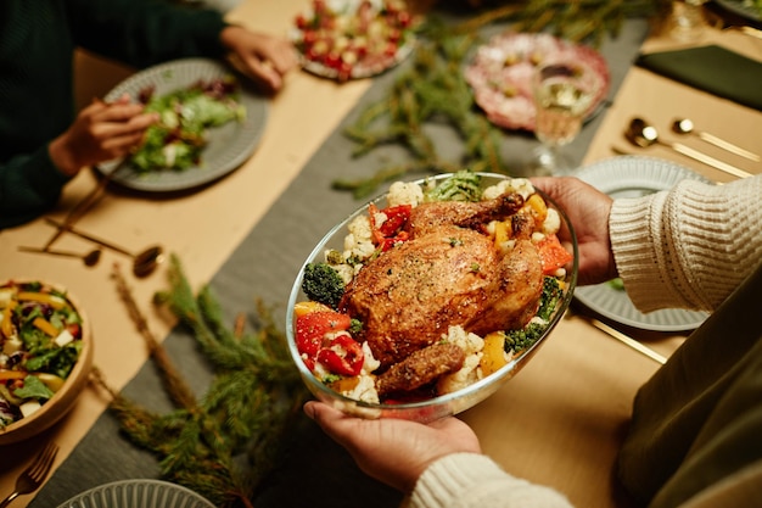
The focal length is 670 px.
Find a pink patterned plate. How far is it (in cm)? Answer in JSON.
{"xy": [516, 73], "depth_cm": 110.4}
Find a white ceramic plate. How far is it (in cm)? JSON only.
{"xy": [634, 186], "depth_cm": 91.5}
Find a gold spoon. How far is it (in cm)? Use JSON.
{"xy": [651, 138], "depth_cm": 100.5}
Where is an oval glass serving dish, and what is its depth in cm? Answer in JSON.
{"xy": [476, 383], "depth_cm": 64.1}
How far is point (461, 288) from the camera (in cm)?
68.0
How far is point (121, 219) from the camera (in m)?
1.011
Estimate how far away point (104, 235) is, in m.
0.998
